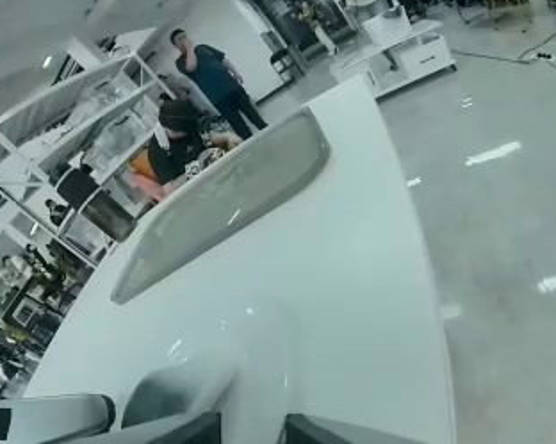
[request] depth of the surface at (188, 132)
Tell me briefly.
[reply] The depth of the surface at (188, 132) is 162.3 centimetres.
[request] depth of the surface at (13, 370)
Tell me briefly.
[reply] The depth of the surface at (13, 370) is 285.9 centimetres.
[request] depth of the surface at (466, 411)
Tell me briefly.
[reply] The depth of the surface at (466, 411) is 54.8 centimetres.
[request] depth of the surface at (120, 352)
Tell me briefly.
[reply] The depth of the surface at (120, 352) is 23.6 centimetres.
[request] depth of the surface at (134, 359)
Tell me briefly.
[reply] The depth of the surface at (134, 359) is 20.7 centimetres.
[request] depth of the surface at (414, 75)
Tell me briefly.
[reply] The depth of the surface at (414, 75) is 210.5 centimetres.
